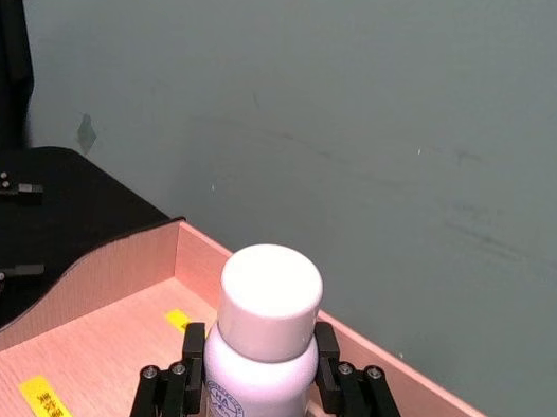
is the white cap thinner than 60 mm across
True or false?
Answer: True
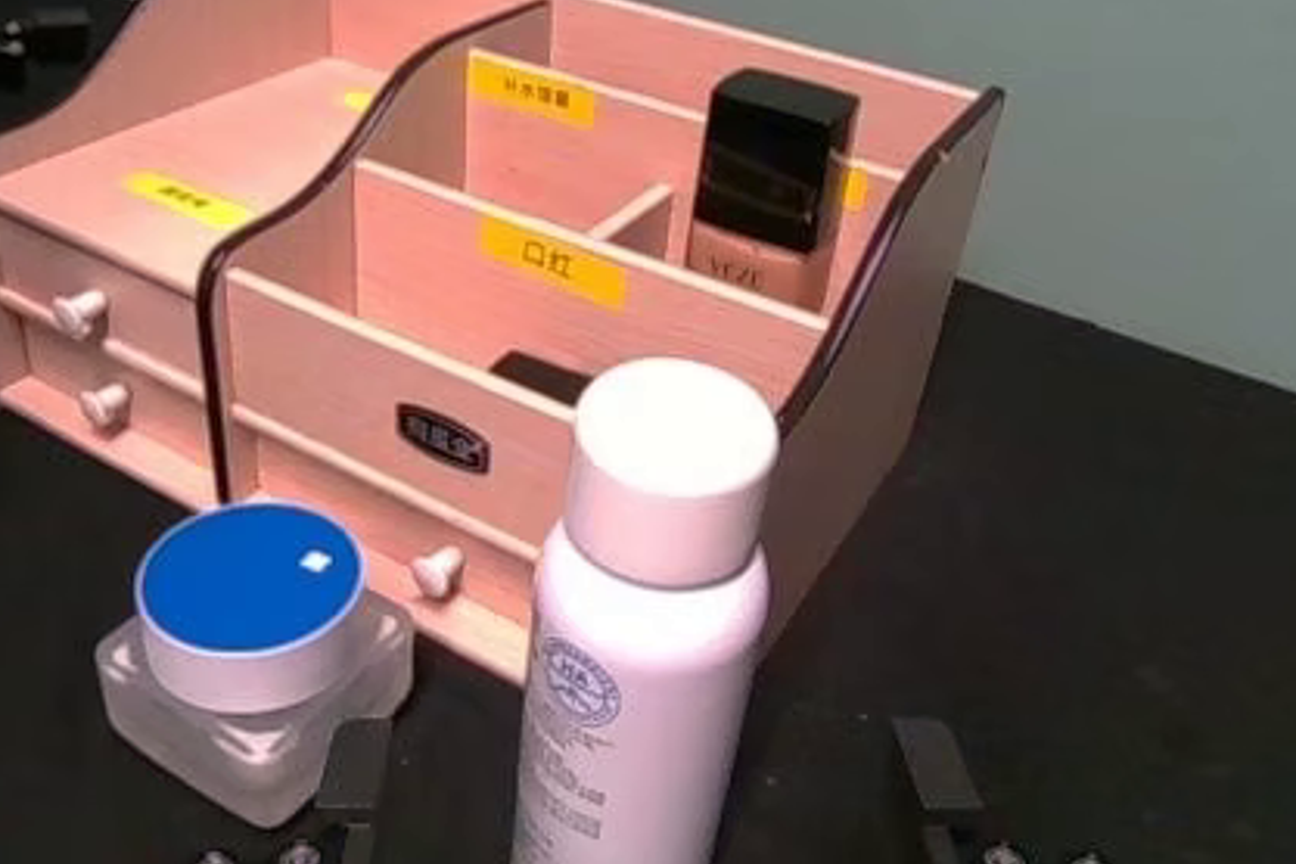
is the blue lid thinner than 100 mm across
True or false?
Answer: True
